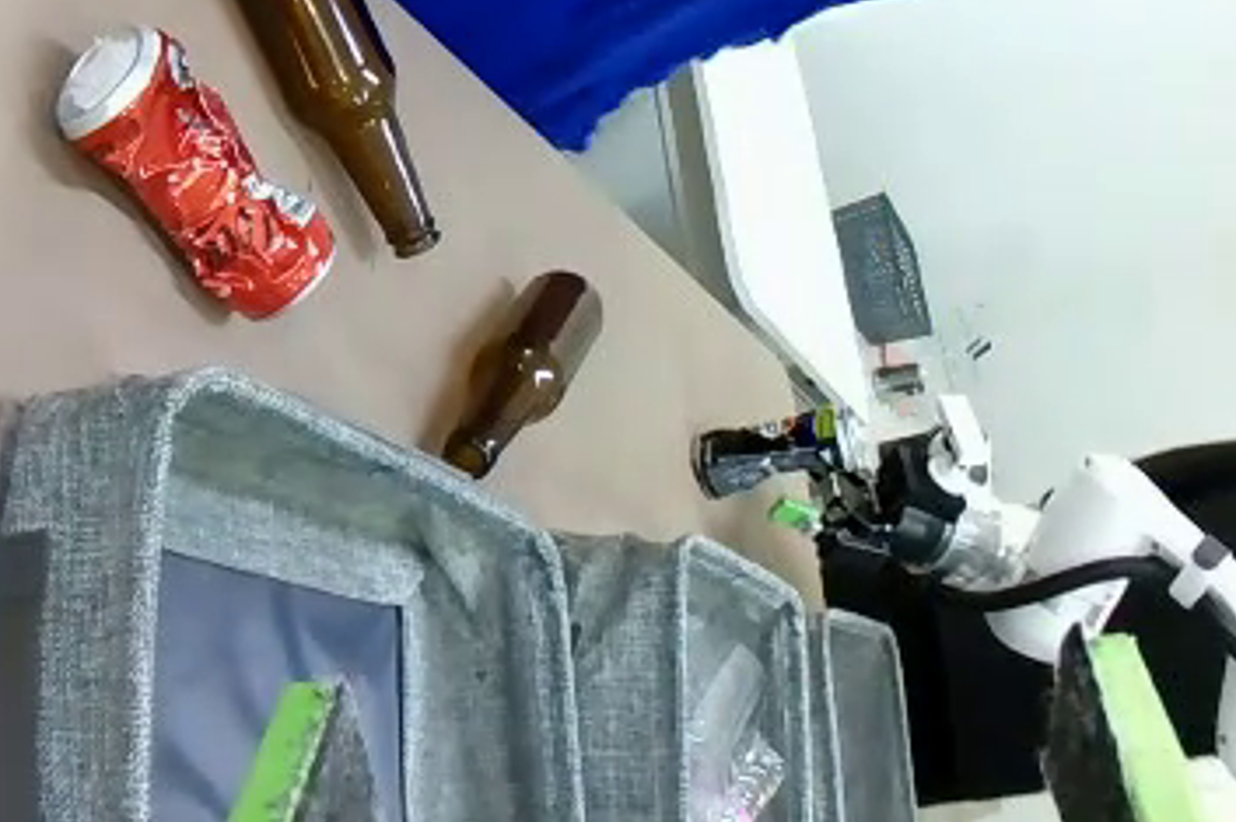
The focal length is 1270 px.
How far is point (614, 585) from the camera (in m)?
0.623
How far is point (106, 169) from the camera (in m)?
0.476
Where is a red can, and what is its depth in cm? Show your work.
Pixel: (197, 169)
Endpoints: (85, 49), (303, 295)
Size in pixels = √((303 - 85)² + (295 - 49)²) = 329 px
Physical size ≈ 12.9 cm
Depth = focal length · physical size / size in pixels = 1270 · 12.9 / 329 = 49.8 cm
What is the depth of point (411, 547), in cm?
57.3
